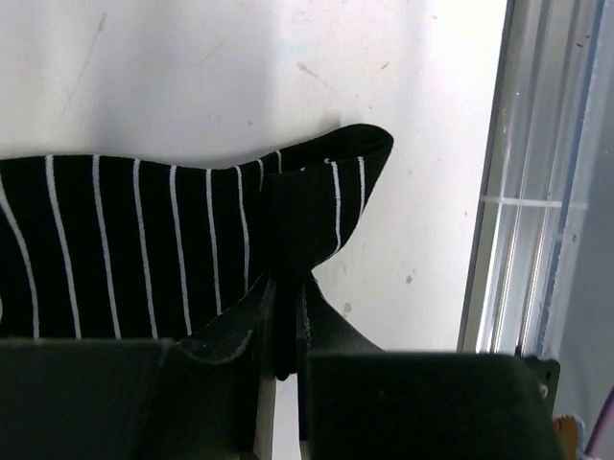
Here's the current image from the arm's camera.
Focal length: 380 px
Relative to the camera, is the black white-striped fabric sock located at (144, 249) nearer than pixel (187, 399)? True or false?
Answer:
false
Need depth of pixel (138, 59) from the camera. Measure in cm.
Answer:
12.4
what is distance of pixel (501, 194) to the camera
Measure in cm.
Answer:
21.9
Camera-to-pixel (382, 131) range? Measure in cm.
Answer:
14.7
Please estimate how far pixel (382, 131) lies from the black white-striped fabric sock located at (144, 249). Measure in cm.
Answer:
9.9
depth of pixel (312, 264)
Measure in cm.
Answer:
13.6
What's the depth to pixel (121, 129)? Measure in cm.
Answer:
12.4
